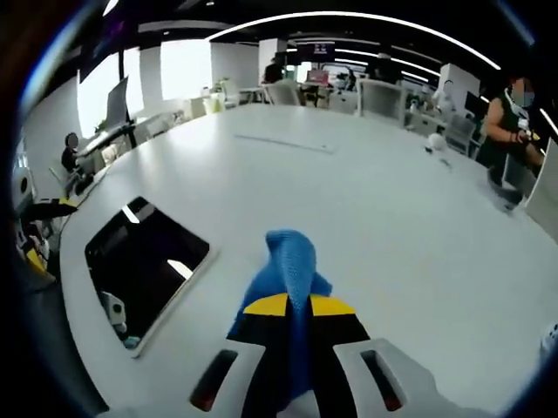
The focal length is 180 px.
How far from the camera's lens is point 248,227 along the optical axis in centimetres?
21.5

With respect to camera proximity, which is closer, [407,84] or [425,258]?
[425,258]

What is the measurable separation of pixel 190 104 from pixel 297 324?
484.9cm

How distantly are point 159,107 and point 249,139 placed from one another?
4954mm

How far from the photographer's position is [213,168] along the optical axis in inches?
12.96

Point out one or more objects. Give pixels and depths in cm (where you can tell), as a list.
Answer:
- table (375, 200): 26.2 cm
- cloth (292, 262): 11.5 cm
- mirror (144, 257)

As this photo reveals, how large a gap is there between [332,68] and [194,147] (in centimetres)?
630.2

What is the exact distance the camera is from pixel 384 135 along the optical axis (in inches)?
22.38

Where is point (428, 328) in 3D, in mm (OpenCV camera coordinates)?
(134, 113, 114)

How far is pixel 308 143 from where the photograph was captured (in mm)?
432

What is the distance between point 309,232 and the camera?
0.211m

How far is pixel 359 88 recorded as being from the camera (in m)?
1.222

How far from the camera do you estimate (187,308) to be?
135 millimetres

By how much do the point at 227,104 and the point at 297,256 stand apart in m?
3.852

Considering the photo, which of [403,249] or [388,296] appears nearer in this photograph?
[388,296]

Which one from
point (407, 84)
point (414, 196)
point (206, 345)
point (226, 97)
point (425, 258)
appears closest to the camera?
point (206, 345)

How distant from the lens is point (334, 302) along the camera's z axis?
0.093 meters

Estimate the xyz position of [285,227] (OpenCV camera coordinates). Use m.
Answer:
(-0.006, 0.017, 0.217)
